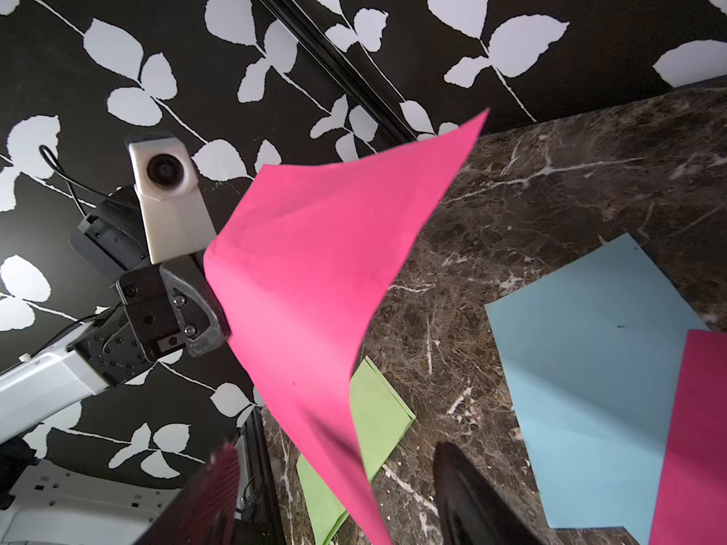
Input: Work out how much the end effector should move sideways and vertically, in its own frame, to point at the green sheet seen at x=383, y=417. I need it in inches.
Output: 2.7 to the right, 10.2 down
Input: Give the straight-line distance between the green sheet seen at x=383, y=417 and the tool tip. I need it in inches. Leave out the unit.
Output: 14.1
